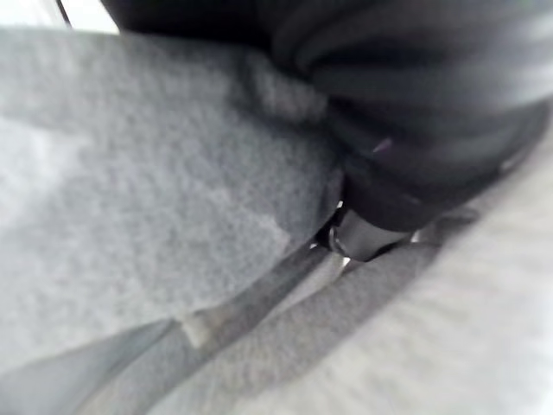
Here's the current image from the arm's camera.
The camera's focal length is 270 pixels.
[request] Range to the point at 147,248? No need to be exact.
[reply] 66 mm
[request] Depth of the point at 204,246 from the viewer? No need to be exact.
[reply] 71 mm
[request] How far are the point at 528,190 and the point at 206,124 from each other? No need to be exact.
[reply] 65 mm
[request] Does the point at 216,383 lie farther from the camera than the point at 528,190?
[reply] yep
